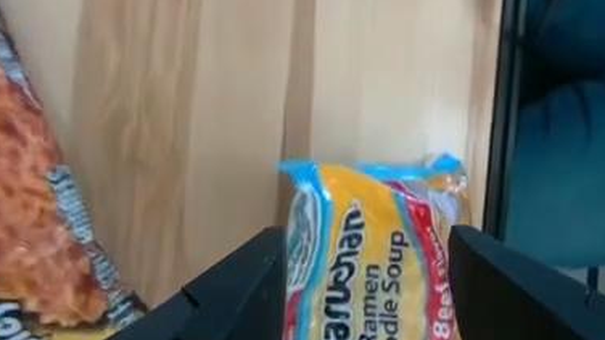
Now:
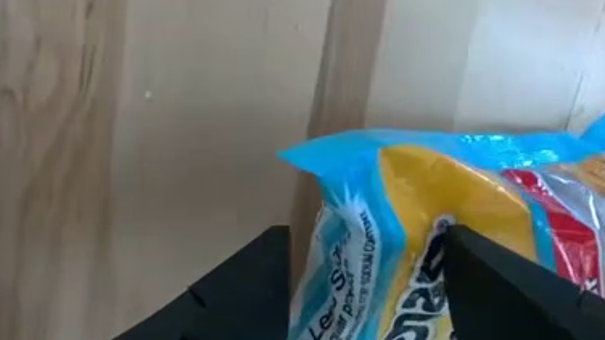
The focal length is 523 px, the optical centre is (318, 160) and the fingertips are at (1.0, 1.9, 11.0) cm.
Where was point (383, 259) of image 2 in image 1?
[324, 217]
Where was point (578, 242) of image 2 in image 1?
[421, 212]
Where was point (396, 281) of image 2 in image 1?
[333, 230]
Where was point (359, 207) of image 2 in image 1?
[311, 190]
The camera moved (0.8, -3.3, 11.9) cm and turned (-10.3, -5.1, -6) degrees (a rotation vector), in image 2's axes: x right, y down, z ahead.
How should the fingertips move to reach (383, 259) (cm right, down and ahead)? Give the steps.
In image 1: (324, 217)
Lens distortion: small
Without the rotation = (324, 217) rotated by (10.3, 5.1, 6) degrees = (370, 126)
Parallax in y = 126 − 259 = -133 px
Pixels from centre = 126 − 160 = -34 px
Depth = (focal length × move down − pixels from centre × move ahead) / parallax = (523 × (-3.3) − (-34) × 11.9) / (-133) = (-1725.9 − (-404.6)) / (-133) = -1321.3 / (-133) = 9.9 cm
Right of the camera = (x − centre x) × depth / focal length = (383 − 318) × 9.9 / 523 = 1.2 cm
Down from the camera = (y − centre y) × depth / focal length = (259 − 160) × 9.9 / 523 = 1.9 cm
From the fingertips = (right, down, depth) − fingertips = (1.2, 1.9, 9.9) − (1.0, 1.9, 11.0) = (0.2, 0.0, -1.1) cm
Between the fingers? yes
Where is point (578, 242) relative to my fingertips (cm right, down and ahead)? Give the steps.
In image 1: (421, 212)
Lens distortion: small
Without the rotation = (421, 212) rotated by (10.3, 5.1, 6) degrees = (469, 131)
Parallax in y = 131 − 242 = -111 px
Pixels from centre = 131 − 160 = -29 px
Depth = (focal length × move down − pixels from centre × move ahead) / parallax = (523 × (-3.3) − (-29) × 11.9) / (-111) = (-1725.9 − (-345.1)) / (-111) = -1380.8 / (-111) = 12.4 cm
Right of the camera = (x − centre x) × depth / focal length = (578 − 318) × 12.4 / 523 = 6.2 cm
Down from the camera = (y − centre y) × depth / focal length = (242 − 160) × 12.4 / 523 = 1.9 cm
From the fingertips = (right, down, depth) − fingertips = (6.2, 1.9, 12.4) − (1.0, 1.9, 11.0) = (5.2, 0.0, 1.4) cm
Between the fingers? no
